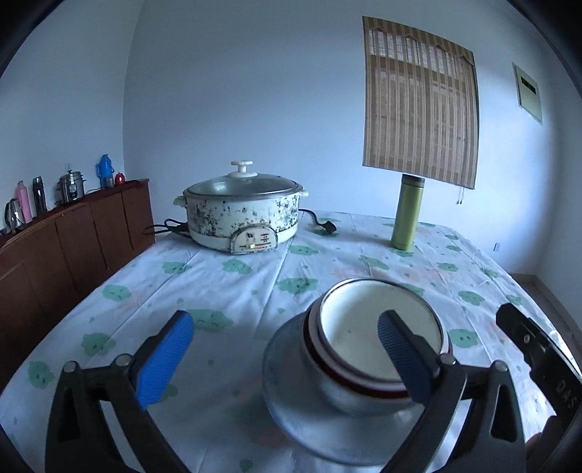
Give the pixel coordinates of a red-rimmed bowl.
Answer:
[338, 377]

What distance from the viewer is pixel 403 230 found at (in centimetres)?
49.1

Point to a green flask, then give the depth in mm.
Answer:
(407,215), 473 mm

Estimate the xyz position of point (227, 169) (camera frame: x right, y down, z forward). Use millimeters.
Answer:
(-511, -713, 1873)

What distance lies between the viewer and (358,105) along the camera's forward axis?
1.460 m

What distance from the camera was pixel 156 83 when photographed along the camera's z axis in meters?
1.558

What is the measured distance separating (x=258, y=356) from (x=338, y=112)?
183.1 centimetres

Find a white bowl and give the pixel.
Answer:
(364,335)

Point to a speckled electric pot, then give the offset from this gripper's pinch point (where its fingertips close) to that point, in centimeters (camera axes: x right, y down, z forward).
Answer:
[240,215], offset (-8.2, -9.8, 27.9)

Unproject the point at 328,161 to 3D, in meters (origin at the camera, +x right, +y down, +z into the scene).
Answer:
(0.361, -0.716, 1.706)

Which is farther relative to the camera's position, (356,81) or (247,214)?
(356,81)

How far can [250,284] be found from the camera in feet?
1.165

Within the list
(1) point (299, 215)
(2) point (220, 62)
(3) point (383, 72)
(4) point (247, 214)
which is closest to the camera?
(4) point (247, 214)

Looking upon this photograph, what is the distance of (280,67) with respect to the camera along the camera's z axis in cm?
140.0

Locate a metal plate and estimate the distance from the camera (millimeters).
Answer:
[291,411], 133 millimeters

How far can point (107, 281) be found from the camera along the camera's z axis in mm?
321

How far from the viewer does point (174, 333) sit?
8.8cm

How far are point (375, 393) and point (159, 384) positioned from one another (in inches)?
4.53

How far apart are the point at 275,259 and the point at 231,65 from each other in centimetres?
197.9

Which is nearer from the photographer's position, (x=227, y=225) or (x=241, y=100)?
(x=227, y=225)

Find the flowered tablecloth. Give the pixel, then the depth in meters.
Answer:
(226, 284), 0.353 meters

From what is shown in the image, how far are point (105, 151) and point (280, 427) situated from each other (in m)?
2.756

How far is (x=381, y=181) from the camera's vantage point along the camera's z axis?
1696 mm
